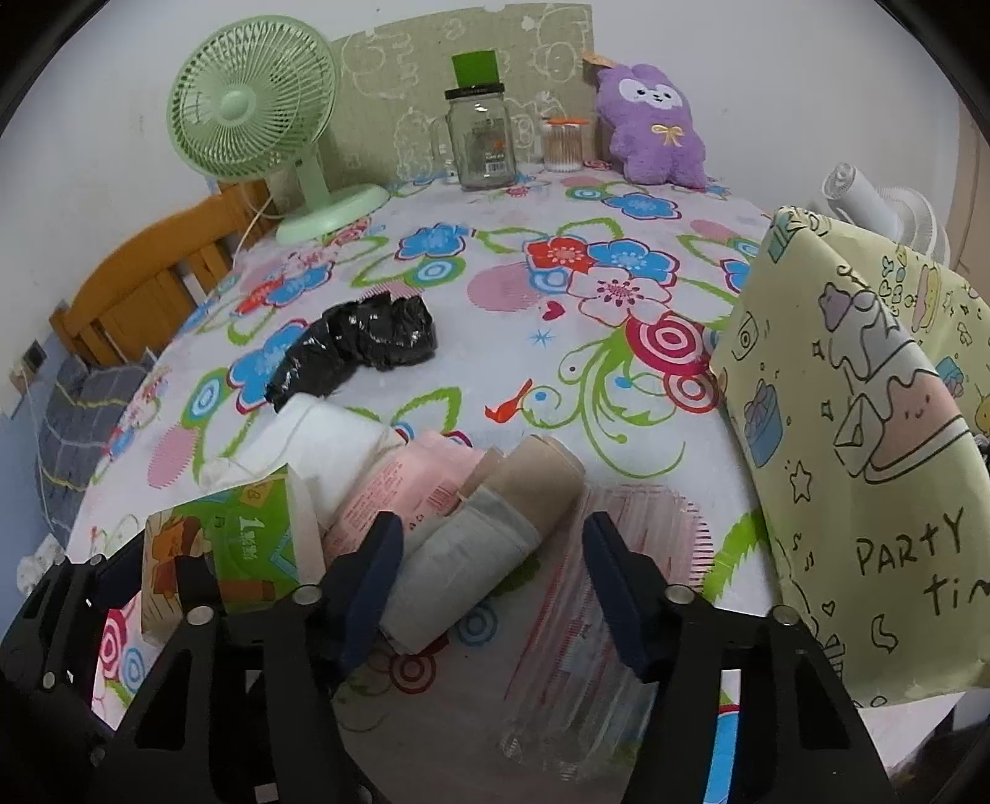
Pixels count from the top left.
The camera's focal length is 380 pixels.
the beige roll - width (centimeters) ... 3.1
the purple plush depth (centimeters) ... 33.4
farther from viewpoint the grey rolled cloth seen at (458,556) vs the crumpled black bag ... crumpled black bag
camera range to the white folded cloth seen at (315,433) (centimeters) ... 15.6
